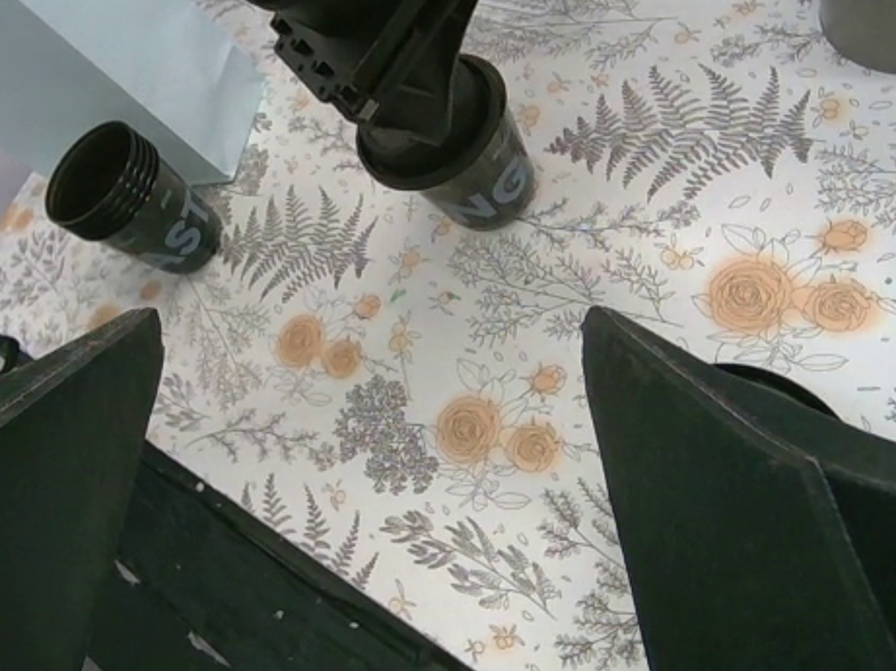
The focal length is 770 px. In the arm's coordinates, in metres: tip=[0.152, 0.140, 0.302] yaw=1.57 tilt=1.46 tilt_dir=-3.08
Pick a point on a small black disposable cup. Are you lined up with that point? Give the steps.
Small black disposable cup: at (113, 193)
Going straight down, the gripper lands at: (674, 559)
Gap right in the image: about -0.306 m
Gap up in the image: about 0.247 m
Image right, in the arm's axes = (cos(yaw), sin(yaw)) = (cos(1.57), sin(1.57)) = (0.001, 1.000)
Image up, in the arm's axes = (-sin(yaw), cos(yaw)) = (-1.000, 0.001)
Move = gap right * image right + gap up * image up = -0.306 * (0.001, 1.000) + 0.247 * (-1.000, 0.001) = (-0.247, -0.306) m
Target = tip + move = (0.152, 0.140) + (-0.247, -0.306) = (-0.095, -0.166) m
Length of the move = sqrt((-0.247)^2 + (-0.306)^2) = 0.393 m
Lined up (within 0.02 m)? 0.393 >= 0.02, so no
